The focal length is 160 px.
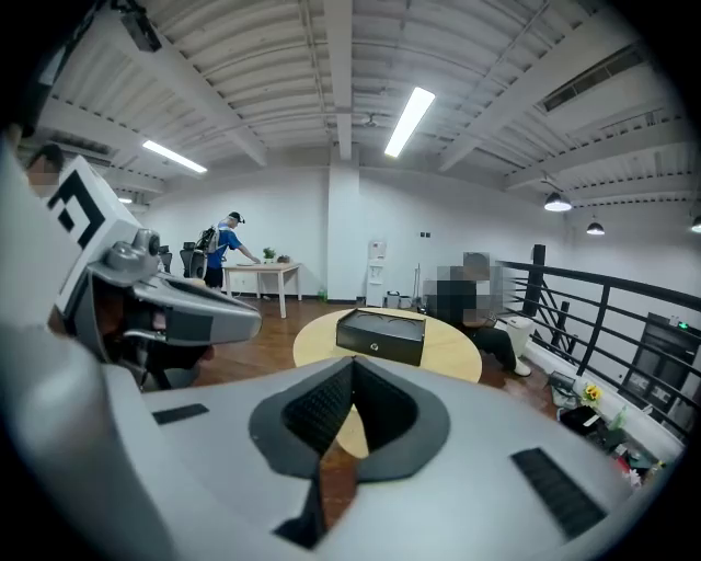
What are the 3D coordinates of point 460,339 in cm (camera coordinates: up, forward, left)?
(-21.2, 49.3, -37.7)

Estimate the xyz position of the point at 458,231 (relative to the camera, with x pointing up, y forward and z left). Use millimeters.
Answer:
(921, 2914, -2137)

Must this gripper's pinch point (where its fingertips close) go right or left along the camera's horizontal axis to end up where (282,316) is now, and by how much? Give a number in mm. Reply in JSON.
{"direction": "left", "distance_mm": 1001}

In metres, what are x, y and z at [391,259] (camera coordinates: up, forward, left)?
(0.352, 3.048, -0.756)

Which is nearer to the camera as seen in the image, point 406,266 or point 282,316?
point 282,316

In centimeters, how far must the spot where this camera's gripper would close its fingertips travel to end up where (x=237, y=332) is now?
8.5

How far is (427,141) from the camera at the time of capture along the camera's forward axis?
2.233 meters

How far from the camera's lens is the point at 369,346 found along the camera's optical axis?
42.2 cm

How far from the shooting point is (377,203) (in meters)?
2.888

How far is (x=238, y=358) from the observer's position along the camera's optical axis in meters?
1.301

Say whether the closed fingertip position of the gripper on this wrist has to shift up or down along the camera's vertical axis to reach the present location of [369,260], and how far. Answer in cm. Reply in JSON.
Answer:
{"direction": "up", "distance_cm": 36.3}

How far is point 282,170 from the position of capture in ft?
9.035

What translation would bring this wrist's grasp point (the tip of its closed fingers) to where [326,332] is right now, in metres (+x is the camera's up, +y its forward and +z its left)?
(-0.136, 0.447, 0.077)

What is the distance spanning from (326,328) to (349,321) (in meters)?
0.156

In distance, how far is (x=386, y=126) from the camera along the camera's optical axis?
201.0 cm

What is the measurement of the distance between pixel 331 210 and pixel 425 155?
2191 millimetres

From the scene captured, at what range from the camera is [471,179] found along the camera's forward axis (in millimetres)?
2710

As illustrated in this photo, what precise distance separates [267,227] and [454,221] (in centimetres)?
366.5

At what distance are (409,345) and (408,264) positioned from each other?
286.2 centimetres

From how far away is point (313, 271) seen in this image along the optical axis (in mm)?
3114

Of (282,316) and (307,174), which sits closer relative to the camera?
(282,316)

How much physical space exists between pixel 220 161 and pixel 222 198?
901mm

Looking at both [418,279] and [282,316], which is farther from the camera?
[418,279]

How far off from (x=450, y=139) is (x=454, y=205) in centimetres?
124.1

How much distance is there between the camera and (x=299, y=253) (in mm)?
3056
